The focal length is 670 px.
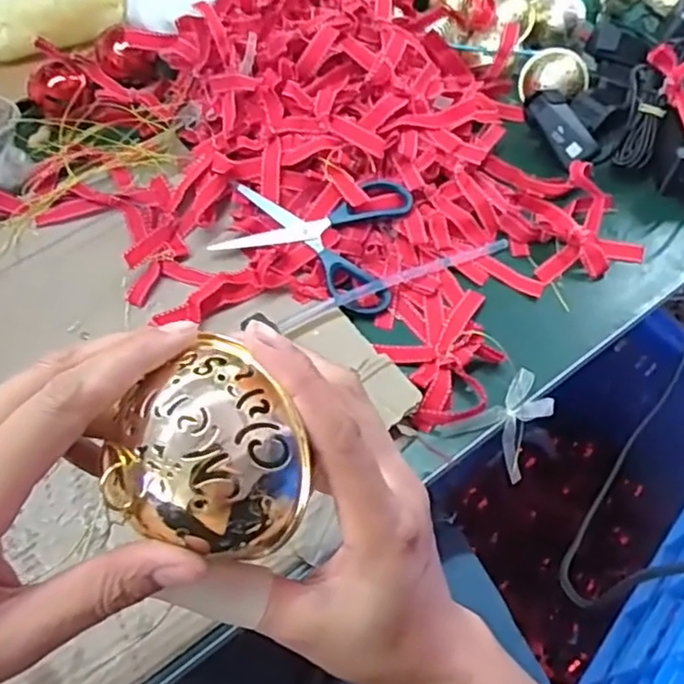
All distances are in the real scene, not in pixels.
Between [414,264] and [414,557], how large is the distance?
12.72 inches

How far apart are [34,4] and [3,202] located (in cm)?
21.7

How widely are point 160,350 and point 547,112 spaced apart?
48.1 cm

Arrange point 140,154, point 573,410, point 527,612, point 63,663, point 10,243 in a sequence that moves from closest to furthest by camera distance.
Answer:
point 63,663
point 10,243
point 140,154
point 527,612
point 573,410

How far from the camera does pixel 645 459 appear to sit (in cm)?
106.3

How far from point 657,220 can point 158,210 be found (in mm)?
436

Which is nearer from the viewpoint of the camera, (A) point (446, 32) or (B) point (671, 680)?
(B) point (671, 680)

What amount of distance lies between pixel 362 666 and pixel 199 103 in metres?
0.498

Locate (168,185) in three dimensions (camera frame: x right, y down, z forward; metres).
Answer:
(-0.143, -0.129, 0.549)

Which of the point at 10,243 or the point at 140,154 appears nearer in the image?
the point at 10,243

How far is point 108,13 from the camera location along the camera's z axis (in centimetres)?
66.5

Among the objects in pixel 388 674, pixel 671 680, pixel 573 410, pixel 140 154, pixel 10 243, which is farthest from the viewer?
pixel 573 410

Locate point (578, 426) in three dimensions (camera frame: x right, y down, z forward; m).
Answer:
(0.405, 0.145, 1.141)

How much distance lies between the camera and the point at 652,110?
57.6cm

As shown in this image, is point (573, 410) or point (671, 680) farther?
point (573, 410)

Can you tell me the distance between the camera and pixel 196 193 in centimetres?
54.2

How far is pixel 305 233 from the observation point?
53.5 centimetres

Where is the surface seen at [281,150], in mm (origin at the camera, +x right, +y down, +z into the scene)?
(-49, -157, 545)

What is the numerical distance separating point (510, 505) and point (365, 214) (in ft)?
2.403

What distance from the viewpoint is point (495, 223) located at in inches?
21.97

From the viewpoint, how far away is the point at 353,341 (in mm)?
492

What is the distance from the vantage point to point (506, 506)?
110.7cm

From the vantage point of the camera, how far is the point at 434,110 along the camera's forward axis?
0.566 m
